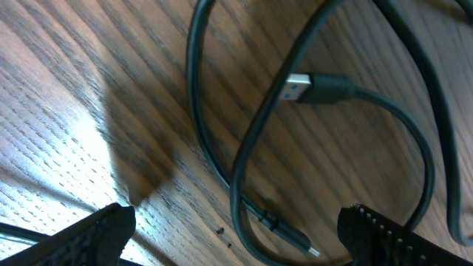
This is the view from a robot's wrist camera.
Side to side, the width of the grey-white connector at column 298, row 82 is about 1.0 cm.
In camera coordinates, the grey-white connector at column 298, row 82 has a depth of 10.0 cm.
